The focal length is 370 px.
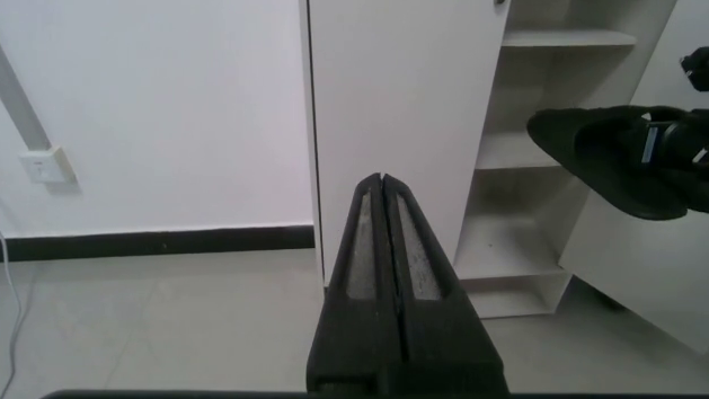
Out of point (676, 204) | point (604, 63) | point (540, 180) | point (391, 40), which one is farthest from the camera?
point (540, 180)

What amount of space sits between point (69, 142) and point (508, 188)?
0.87m

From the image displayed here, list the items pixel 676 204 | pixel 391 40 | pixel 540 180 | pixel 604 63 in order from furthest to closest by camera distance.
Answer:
1. pixel 540 180
2. pixel 604 63
3. pixel 391 40
4. pixel 676 204

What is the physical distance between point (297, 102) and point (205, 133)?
0.18 m

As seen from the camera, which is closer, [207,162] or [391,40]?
[391,40]

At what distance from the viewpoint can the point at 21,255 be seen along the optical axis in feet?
2.52

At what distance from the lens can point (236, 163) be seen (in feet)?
2.36

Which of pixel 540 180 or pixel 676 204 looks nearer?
pixel 676 204

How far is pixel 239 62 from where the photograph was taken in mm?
630

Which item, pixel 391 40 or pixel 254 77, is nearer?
pixel 391 40

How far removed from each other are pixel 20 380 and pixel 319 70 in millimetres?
709

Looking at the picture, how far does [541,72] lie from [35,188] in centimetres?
99.1

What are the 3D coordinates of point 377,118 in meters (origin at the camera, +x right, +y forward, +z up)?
(0.027, 0.454, 0.099)

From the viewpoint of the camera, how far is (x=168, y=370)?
613 millimetres

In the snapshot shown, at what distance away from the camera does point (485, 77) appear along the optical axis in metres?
0.44

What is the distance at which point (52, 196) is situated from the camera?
28.24 inches

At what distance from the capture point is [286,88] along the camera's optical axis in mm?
655

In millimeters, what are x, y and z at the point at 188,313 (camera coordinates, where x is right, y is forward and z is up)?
(-319, 696, -221)

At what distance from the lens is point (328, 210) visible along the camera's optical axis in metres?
0.52

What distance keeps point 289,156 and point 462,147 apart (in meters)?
0.36

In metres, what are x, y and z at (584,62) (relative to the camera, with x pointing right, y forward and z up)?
(0.363, 0.579, 0.216)

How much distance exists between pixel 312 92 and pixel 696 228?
1.636ft

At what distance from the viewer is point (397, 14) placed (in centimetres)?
39.3
